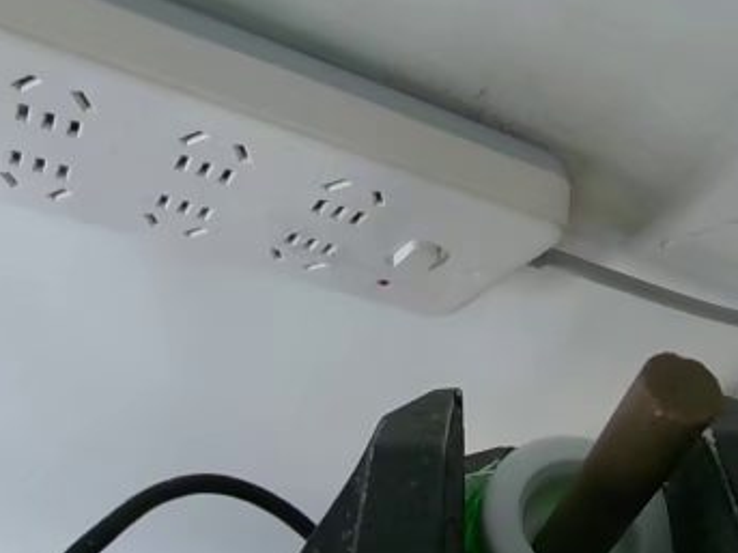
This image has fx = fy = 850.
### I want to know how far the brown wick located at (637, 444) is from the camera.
around 0.07 meters

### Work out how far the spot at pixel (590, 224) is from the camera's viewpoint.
around 0.31 meters

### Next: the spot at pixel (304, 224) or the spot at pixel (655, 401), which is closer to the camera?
the spot at pixel (655, 401)

